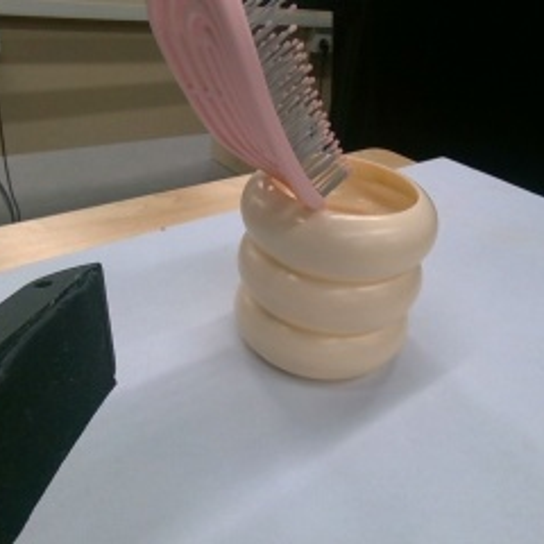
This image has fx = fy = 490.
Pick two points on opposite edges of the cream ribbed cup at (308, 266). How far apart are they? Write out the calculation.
Real span: about 9.5 cm
Endpoints: (238, 263), (419, 272)
Span in pixels = sqrt((419 - 238)^2 + (272 - 263)^2) = 181 px
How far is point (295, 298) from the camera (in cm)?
23.8
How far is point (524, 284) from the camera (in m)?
0.382
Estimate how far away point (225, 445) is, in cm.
22.7
